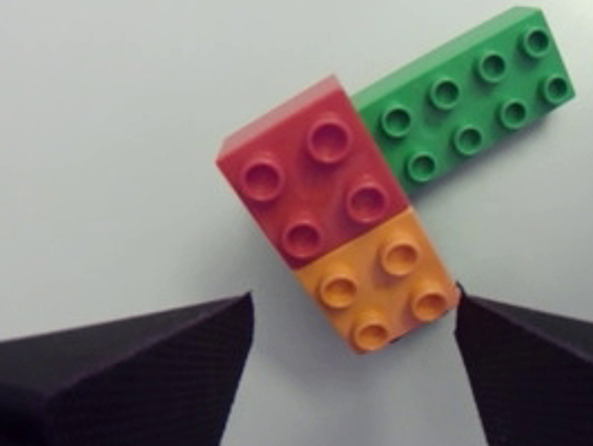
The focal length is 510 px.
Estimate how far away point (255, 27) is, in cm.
18.5
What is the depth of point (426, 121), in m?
0.145
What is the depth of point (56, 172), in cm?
19.3
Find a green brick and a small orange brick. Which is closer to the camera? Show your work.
Green brick: at (471, 92), depth ≈ 14.3 cm
Small orange brick: at (382, 288), depth ≈ 11.6 cm
Comparison: 11.6 < 14.3
Closer: small orange brick
